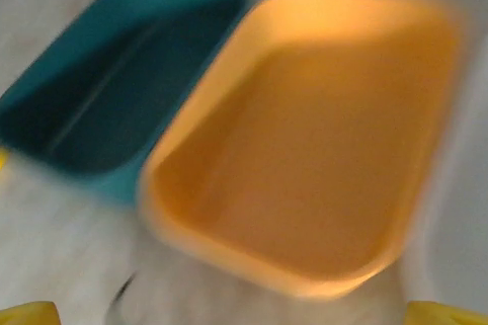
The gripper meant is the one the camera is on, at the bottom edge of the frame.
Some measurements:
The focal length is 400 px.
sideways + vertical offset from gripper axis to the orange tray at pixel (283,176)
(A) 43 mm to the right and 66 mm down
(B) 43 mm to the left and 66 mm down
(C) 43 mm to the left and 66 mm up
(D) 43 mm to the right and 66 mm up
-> A
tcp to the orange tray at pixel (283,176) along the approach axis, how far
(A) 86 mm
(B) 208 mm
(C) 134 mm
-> B
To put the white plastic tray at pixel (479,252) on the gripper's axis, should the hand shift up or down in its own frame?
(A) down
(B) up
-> A
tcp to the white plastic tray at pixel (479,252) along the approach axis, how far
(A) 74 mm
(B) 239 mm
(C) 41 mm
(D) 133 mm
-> D
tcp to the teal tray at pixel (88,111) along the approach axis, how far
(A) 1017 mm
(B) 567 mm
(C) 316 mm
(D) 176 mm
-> C
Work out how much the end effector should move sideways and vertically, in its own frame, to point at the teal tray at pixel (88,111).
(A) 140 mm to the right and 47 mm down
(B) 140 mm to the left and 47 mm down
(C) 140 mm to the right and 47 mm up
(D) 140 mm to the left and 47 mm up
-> B
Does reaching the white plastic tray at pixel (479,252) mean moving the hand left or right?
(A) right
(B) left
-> A
